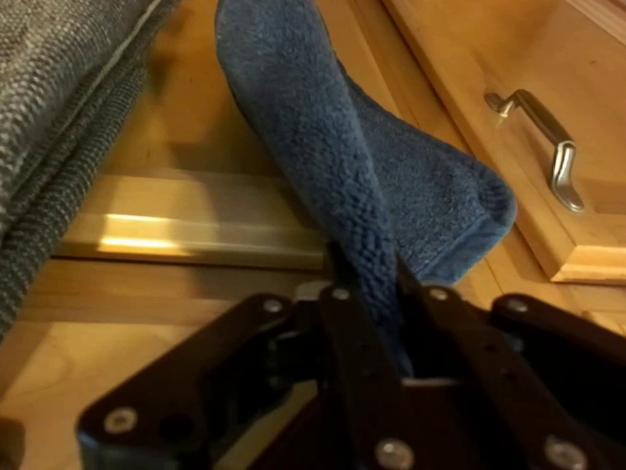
- Which one is less deep in the scene, the spot at pixel (387, 390) or the metal handle at (546, 130)?
- the spot at pixel (387, 390)
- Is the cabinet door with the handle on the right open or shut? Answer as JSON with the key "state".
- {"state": "shut"}
- Say the depth of the blue cloth at (305, 130).
- 17 centimetres
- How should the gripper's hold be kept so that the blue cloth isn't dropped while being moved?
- Keep the jaws closed firmly
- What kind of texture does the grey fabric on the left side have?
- Coarse, woven texture
